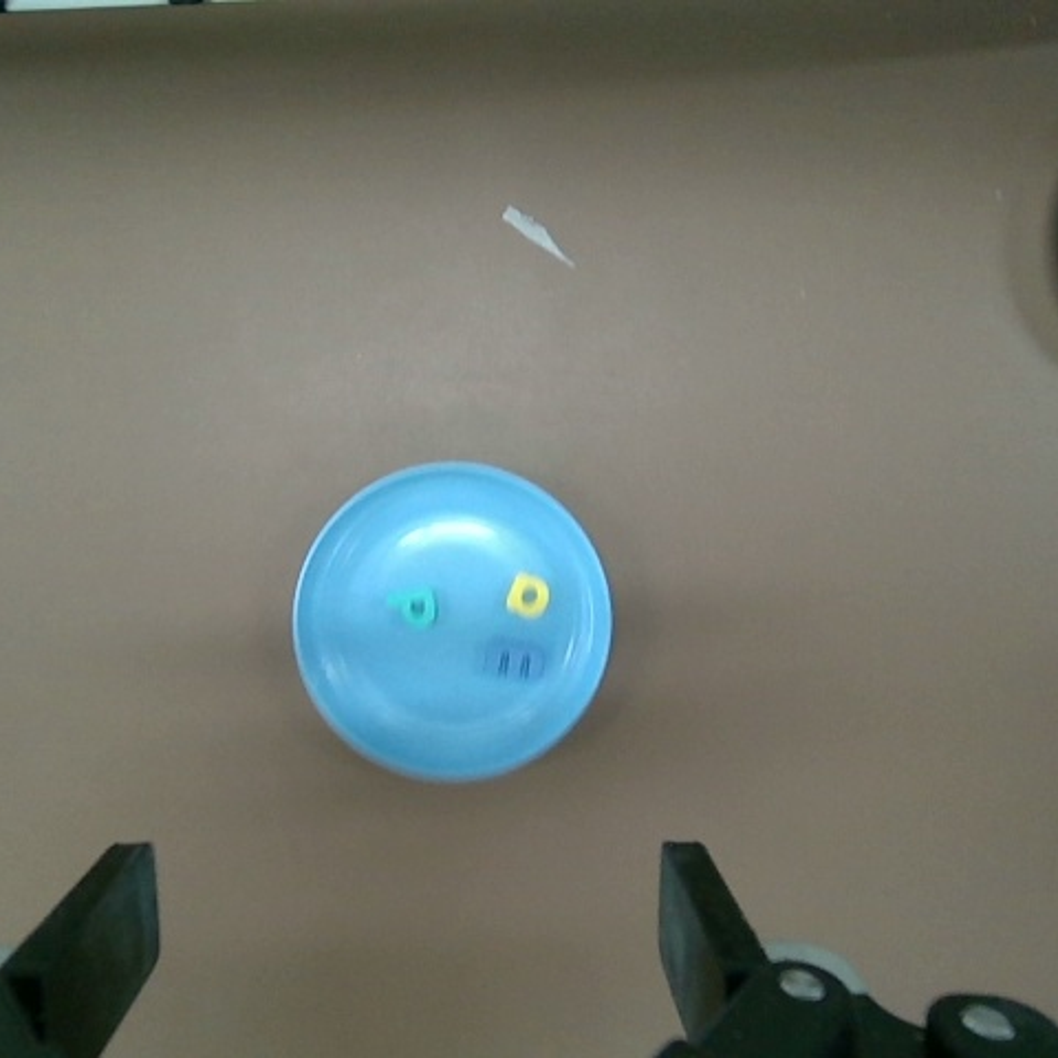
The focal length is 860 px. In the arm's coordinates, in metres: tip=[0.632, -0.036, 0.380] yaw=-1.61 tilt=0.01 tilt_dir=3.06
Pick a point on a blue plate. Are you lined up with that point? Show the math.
Blue plate: pixel (450, 607)
Going straight down, the gripper lands at: (450, 576)
Error right in the image ≈ 0.000 m
Error up in the image ≈ -0.020 m
Image right, in the arm's axes = (cos(yaw), sin(yaw)) = (cos(-1.61), sin(-1.61)) = (-0.039, -0.999)
Image up, in the arm's axes = (-sin(yaw), cos(yaw)) = (0.999, -0.039)
Move = error right * image right + error up * image up = 0.000 * (-0.039, -0.999) + (-0.020) * (0.999, -0.039) = (-0.020, 0.001) m
Target = tip + move = (0.632, -0.036) + (-0.020, 0.001) = (0.612, -0.035) m
Distance to move = sqrt((-0.020)^2 + 0.001^2) = 0.02002 m
Lined up (within 0.02 m)? 0.02002 >= 0.02, so no
